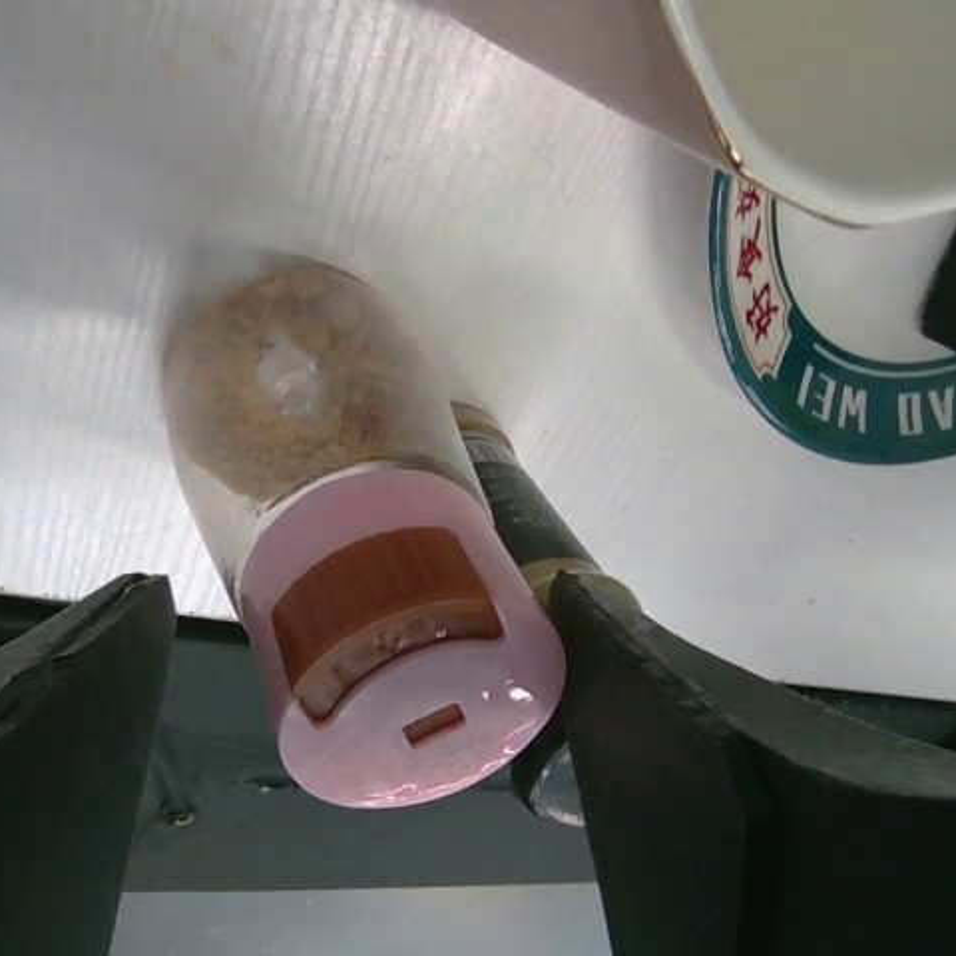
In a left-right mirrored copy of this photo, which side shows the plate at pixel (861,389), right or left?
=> left
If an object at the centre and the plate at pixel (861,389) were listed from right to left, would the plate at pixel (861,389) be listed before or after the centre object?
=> before
